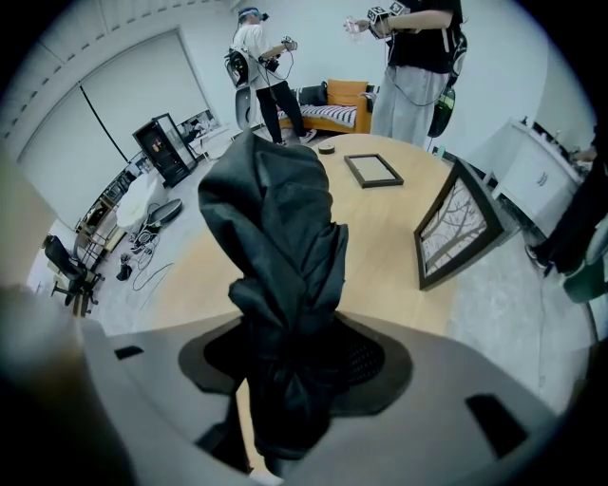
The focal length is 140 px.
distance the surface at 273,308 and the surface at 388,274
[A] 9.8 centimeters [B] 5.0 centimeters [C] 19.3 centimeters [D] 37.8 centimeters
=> C
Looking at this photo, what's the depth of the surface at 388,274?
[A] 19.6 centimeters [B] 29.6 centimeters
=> A
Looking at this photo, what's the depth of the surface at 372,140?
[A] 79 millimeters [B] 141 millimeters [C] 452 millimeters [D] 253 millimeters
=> C
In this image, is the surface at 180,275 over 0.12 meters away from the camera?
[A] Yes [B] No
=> A
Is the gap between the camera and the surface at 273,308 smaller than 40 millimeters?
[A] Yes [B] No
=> B
